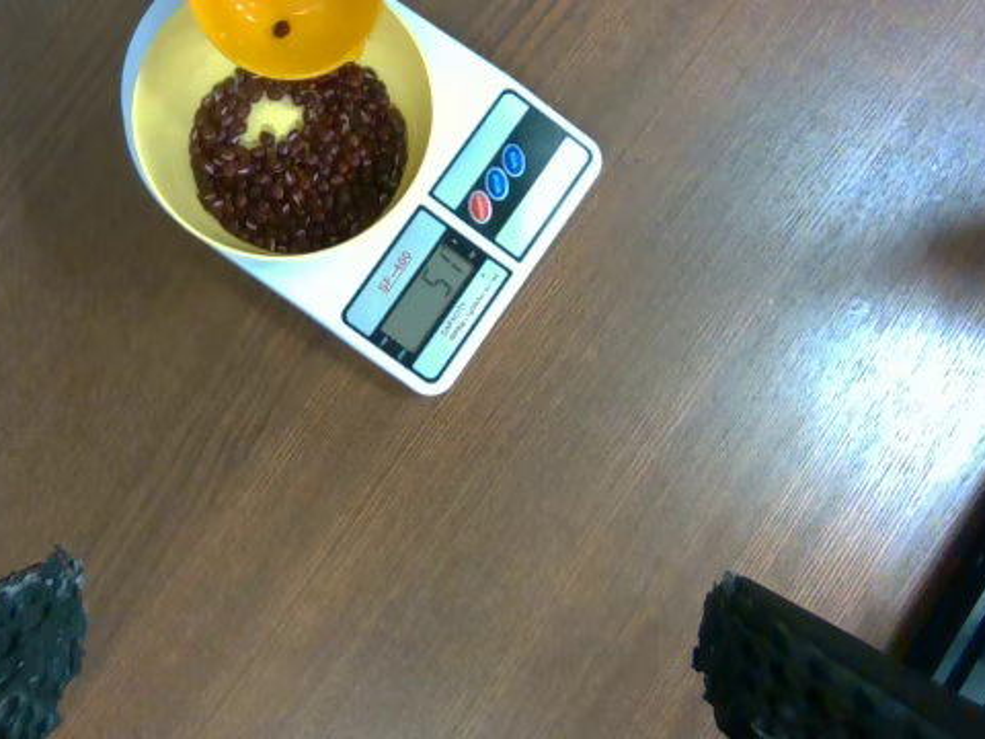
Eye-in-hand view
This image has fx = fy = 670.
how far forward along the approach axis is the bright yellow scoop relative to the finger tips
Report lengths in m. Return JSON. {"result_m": 0.184}
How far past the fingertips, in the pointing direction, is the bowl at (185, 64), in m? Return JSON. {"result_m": 0.247}
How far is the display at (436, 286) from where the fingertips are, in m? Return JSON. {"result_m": 0.237}
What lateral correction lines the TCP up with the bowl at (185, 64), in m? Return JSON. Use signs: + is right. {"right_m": -0.095}
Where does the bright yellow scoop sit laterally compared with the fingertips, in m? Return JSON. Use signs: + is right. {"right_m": -0.039}
